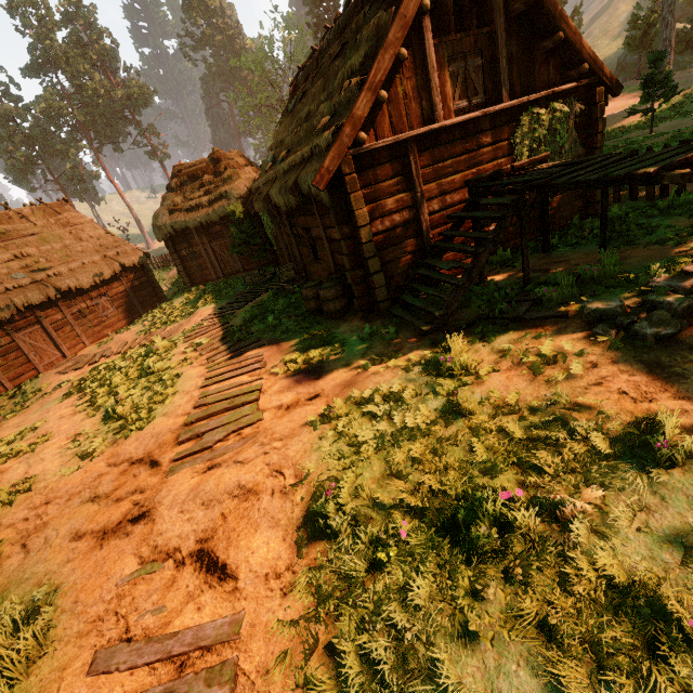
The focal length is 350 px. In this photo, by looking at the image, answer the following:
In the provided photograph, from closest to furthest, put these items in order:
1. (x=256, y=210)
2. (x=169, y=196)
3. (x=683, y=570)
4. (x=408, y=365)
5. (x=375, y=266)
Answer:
(x=683, y=570), (x=408, y=365), (x=375, y=266), (x=256, y=210), (x=169, y=196)

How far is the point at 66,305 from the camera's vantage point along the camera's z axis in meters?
18.4

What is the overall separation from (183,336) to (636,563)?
12484 millimetres

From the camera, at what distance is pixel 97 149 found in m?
61.5

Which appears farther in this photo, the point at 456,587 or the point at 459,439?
the point at 459,439

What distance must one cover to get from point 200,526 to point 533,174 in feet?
27.6

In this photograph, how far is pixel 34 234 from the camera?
765 inches

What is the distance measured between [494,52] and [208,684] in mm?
12307

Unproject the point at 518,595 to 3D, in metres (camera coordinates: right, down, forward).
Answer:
(1.30, 1.89, 2.63)

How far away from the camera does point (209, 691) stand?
2.64 meters

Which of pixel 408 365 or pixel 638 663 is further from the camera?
pixel 408 365

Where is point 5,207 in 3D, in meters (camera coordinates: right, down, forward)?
(-19.24, -7.86, 19.58)

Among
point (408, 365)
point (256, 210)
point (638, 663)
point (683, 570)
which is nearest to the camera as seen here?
point (638, 663)

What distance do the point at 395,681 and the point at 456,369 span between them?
3613 mm

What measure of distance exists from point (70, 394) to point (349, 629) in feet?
40.9

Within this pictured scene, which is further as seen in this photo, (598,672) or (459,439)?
(459,439)

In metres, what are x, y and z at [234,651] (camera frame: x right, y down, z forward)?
(-0.93, 2.52, 2.87)

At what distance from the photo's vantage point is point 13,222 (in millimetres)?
19328

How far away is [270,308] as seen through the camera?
1203cm

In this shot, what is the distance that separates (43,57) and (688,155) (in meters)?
78.4

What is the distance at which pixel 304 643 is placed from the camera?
277cm

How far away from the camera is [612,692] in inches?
80.3

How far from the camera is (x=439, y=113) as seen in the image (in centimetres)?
827
